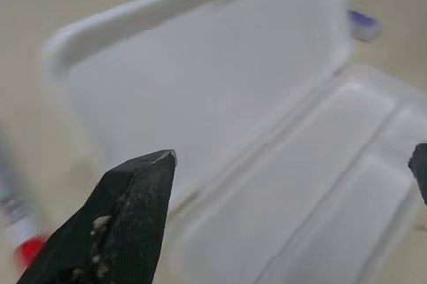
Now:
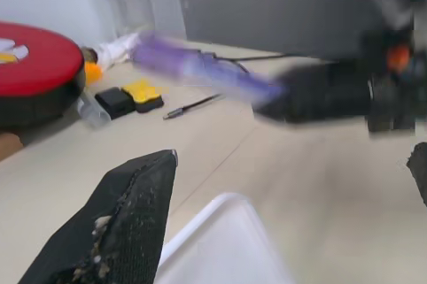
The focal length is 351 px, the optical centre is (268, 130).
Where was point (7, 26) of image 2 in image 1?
out of view
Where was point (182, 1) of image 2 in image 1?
out of view
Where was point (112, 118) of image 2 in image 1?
out of view
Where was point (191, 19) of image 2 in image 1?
out of view
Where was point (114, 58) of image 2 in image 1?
out of view
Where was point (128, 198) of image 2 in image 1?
on the gripper
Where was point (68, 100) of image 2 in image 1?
out of view
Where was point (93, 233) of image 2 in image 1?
on the gripper
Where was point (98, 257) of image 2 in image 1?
on the gripper
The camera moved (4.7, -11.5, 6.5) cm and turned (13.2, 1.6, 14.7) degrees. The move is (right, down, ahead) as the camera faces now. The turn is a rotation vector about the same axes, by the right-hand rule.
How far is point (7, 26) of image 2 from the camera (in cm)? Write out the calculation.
Same point in image 1: out of view, so can't triangulate
Depth: about 48.2 cm
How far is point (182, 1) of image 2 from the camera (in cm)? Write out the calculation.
Same point in image 1: out of view, so can't triangulate
Depth: about 82.6 cm
